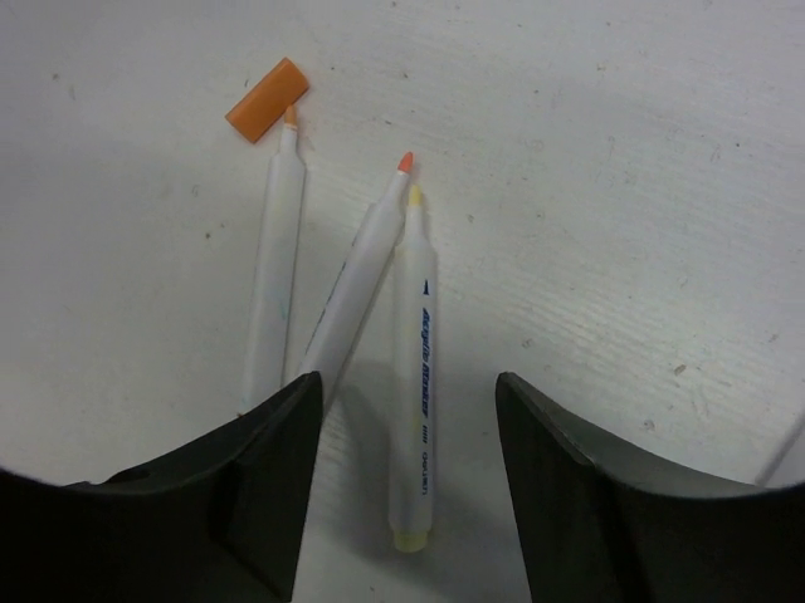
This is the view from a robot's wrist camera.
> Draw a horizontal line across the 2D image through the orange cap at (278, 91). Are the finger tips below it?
yes
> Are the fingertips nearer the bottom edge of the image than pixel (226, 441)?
no
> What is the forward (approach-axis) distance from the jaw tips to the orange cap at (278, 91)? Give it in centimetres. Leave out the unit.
8.6
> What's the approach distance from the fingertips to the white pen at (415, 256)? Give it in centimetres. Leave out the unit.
3.5
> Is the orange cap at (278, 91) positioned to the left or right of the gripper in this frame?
left
